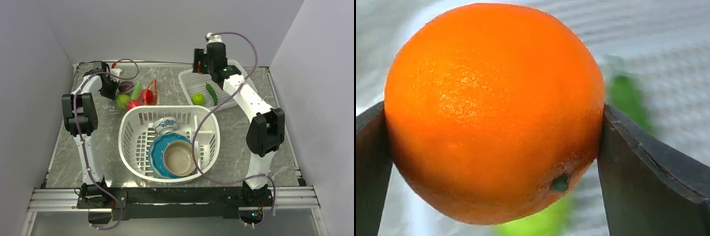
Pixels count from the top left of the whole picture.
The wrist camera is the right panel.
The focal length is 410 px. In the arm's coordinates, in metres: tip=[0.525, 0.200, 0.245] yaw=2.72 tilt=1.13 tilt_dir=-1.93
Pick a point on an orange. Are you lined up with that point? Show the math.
Orange: pixel (491, 75)
Where the gripper would land if lowered straight down: (495, 113)
Offset right in the image ≈ 0.005 m
Offset up in the image ≈ 0.006 m
Image right, in the arm's axes = (cos(yaw), sin(yaw)) = (cos(2.72), sin(2.72)) = (-0.912, 0.409)
Image up, in the arm's axes = (-sin(yaw), cos(yaw)) = (-0.409, -0.912)
Move = offset right × image right + offset up × image up = 0.005 × (-0.912, 0.409) + 0.006 × (-0.409, -0.912) = (-0.007, -0.003) m
Goal = tip + move = (0.525, 0.200) + (-0.007, -0.003) = (0.518, 0.197) m
Length of the move = √((-0.007)² + (-0.003)²) = 0.008 m
Lined up (within 0.02 m)? 0.008 < 0.02, so yes
